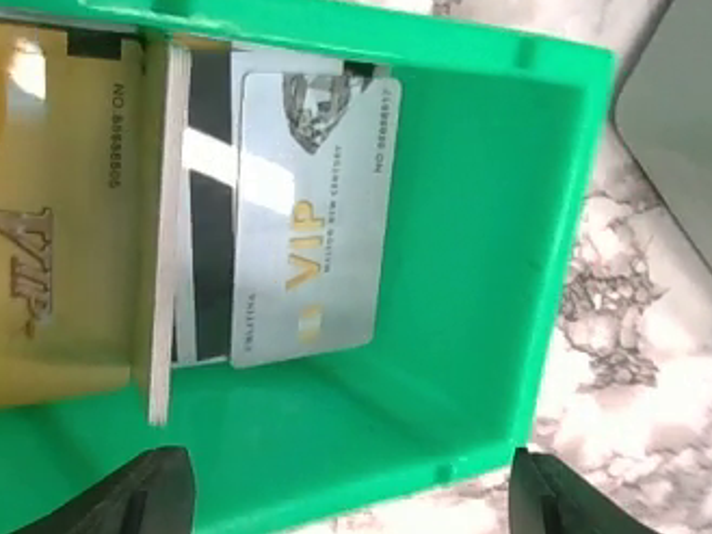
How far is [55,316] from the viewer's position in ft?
0.69

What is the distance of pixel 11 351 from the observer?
20.6cm

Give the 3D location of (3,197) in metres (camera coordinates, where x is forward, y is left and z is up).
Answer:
(0.195, 0.079, 0.015)

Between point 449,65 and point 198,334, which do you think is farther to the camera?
point 198,334

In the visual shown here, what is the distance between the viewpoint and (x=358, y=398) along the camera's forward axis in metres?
0.26

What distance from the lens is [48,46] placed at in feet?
0.63

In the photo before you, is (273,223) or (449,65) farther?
(273,223)

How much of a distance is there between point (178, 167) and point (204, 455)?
74 mm

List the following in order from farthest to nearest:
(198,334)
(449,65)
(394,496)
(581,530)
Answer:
1. (198,334)
2. (394,496)
3. (449,65)
4. (581,530)

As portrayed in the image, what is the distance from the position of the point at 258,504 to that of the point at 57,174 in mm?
89

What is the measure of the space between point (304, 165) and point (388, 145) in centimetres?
3.0

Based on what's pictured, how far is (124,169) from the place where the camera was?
0.21 metres

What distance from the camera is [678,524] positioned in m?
0.53

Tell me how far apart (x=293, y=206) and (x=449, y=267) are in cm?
5.0

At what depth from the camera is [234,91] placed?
0.750 ft

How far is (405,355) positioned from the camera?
272mm

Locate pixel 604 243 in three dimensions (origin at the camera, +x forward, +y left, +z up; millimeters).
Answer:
(380, -112, 10)

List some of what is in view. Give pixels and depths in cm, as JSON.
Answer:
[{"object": "green bin", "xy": [338, 39], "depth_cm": 16.8}]
